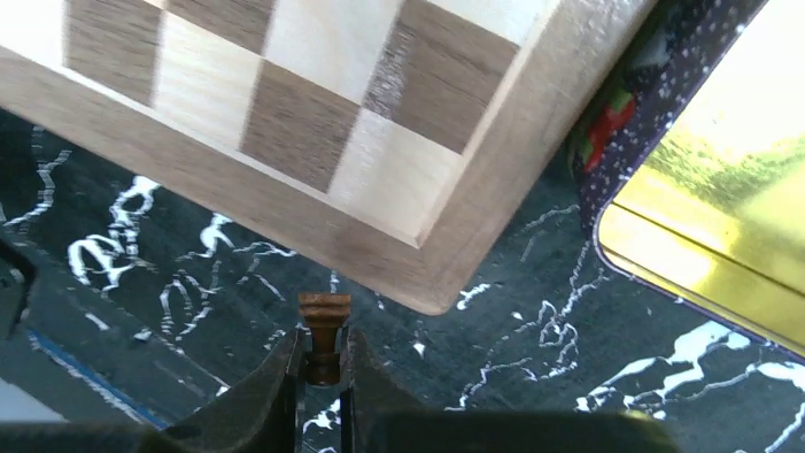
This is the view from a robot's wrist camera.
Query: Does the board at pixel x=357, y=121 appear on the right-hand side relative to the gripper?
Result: Yes.
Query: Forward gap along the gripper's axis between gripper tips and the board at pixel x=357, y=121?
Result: 4.1 centimetres.
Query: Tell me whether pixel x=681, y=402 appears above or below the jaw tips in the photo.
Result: Below.
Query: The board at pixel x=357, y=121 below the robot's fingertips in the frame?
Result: No.
